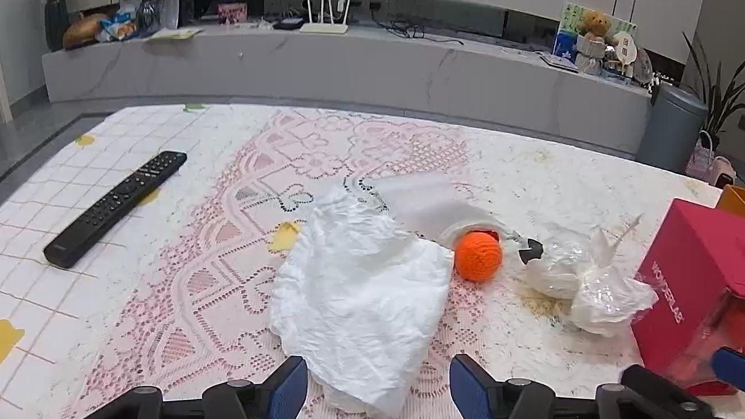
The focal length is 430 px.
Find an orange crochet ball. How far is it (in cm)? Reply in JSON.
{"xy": [477, 253], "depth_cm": 34.7}
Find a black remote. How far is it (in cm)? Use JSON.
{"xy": [110, 209], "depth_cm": 38.2}
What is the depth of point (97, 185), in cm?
43.5
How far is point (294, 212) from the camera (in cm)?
41.6
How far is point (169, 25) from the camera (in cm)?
166.3
